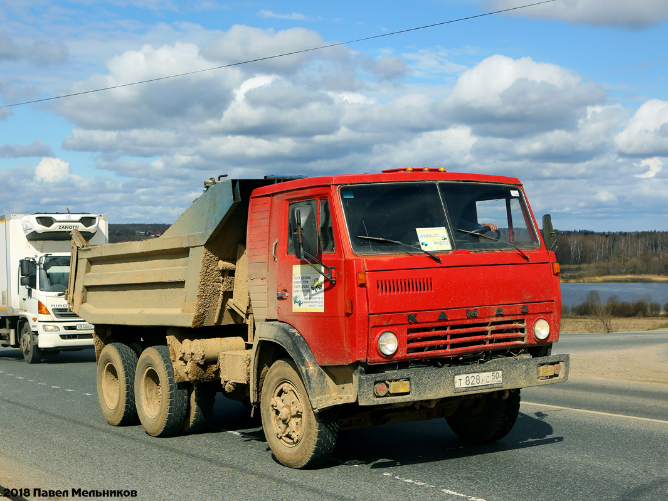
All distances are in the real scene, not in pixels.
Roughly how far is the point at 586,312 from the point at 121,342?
51.8m

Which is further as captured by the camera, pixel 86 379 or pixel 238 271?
pixel 86 379

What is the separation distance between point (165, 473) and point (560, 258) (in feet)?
13.6

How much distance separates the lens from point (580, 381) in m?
12.9

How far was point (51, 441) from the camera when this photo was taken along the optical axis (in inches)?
308

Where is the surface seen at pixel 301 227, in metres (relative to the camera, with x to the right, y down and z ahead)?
(-0.28, -0.20, 6.11)

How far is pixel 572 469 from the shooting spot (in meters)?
5.99

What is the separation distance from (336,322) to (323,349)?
0.29 m

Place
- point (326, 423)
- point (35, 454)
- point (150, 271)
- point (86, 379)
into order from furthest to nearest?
point (86, 379)
point (150, 271)
point (35, 454)
point (326, 423)

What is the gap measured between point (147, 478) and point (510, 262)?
12.0 ft

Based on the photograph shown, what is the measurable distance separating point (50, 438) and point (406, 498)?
4.61 meters

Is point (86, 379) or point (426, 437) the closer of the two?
point (426, 437)

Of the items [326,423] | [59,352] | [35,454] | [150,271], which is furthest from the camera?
[59,352]

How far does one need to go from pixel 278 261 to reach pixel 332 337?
1.17 m

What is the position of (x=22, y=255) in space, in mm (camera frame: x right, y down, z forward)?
(-7993, 129, 18133)

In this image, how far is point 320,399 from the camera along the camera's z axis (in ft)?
18.5

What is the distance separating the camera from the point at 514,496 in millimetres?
5220

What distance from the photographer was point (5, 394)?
11855 millimetres

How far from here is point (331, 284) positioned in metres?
5.67

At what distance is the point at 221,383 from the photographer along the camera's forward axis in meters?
7.67

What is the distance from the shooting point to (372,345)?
5417 mm

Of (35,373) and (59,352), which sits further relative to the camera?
(59,352)

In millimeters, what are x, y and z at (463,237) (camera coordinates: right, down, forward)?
(1127, -114, 6120)
